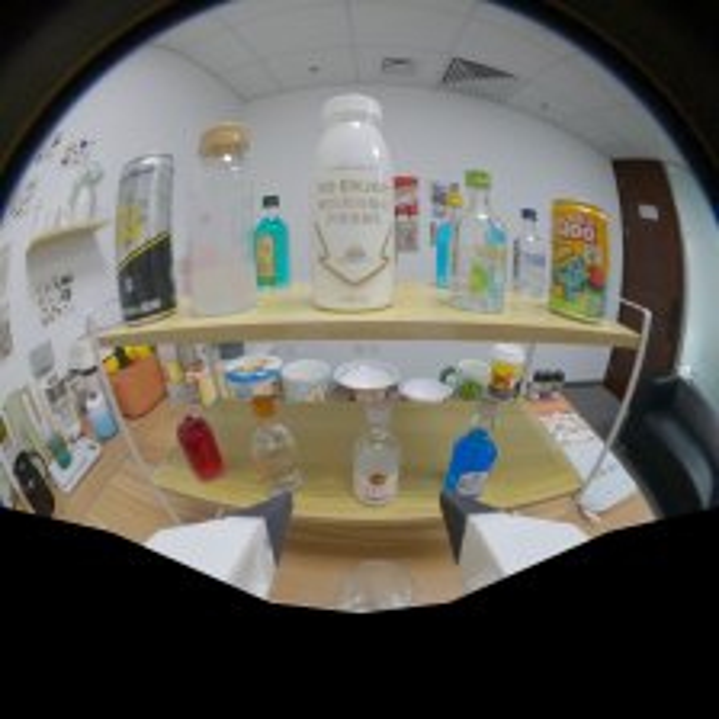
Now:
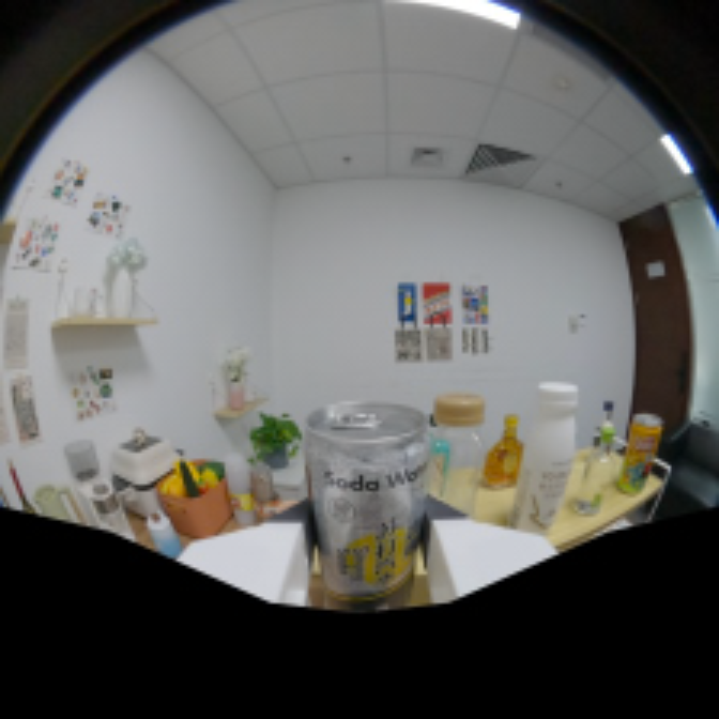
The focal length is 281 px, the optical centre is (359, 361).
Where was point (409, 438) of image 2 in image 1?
moved
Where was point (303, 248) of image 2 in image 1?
[267, 149]
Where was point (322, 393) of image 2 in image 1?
hidden
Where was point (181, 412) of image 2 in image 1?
hidden
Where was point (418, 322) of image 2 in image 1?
hidden
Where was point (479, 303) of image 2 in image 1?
[449, 198]
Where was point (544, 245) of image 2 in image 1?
[524, 156]
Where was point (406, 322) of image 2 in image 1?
hidden
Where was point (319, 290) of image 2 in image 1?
[282, 185]
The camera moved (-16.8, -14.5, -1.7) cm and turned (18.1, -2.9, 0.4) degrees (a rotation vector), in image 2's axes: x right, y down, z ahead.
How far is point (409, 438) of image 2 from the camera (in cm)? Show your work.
In image 1: it moved, so can't triangulate
Depth ≈ 8.8 cm
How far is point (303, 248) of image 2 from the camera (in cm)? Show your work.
In image 1: (267, 149)
Lens distortion: too large to triangulate
Depth ≈ 198.6 cm
